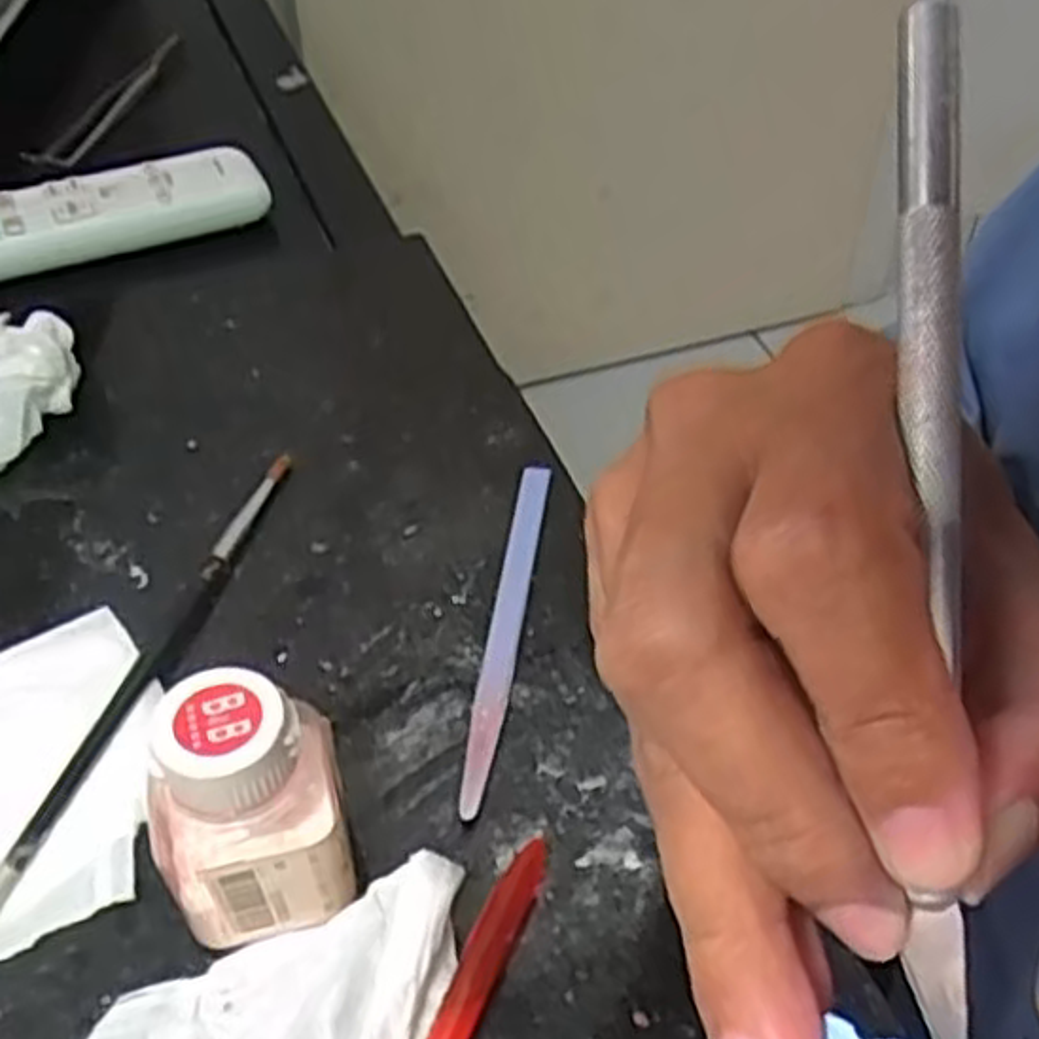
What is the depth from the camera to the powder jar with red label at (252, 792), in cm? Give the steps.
Opposite edges: (231, 666), (229, 950)
Physical size across the line of sight ≈ 6.7 cm
Size in the image = √((231 − 229)² + (950 − 666)²) = 284 px
Focal length ≈ 1160 px
Distance from the camera = focal length × physical size ÷ size in the image = 1160 × 6.7 ÷ 284 = 27.4 cm
